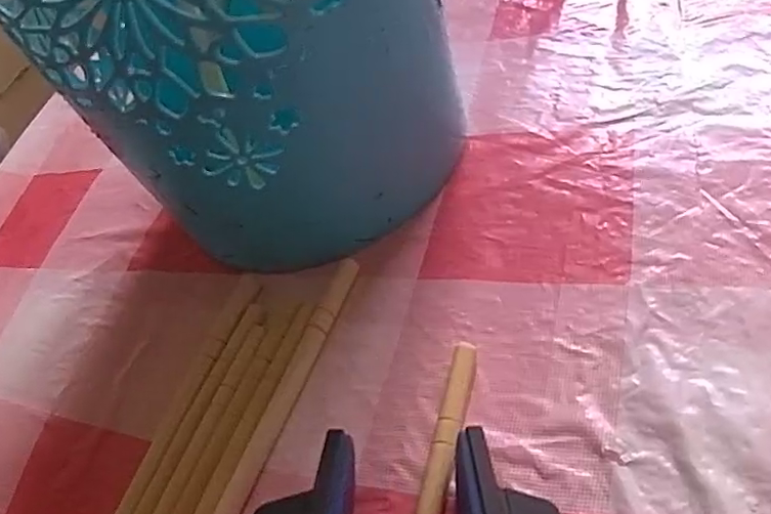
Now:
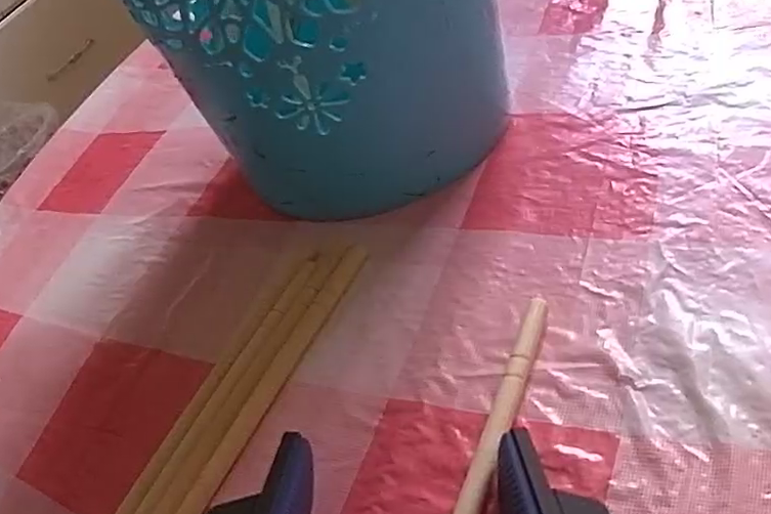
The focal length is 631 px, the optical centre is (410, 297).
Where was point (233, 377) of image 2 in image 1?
[187, 462]
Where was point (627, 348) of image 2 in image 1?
[610, 416]
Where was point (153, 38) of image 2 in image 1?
[62, 93]
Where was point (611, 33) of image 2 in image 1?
[571, 32]
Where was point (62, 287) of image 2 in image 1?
[7, 355]
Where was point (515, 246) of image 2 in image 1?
[480, 298]
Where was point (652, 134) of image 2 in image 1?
[624, 152]
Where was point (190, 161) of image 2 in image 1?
[128, 204]
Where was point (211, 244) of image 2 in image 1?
[153, 304]
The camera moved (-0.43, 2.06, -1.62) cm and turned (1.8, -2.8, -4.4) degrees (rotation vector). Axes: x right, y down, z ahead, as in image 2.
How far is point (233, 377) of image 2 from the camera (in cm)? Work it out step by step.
In image 1: (187, 462)
Lens distortion: too large to triangulate
Depth: about 16.7 cm
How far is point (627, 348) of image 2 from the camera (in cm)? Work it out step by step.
In image 1: (610, 416)
Lens distortion: too large to triangulate
Depth: about 14.0 cm
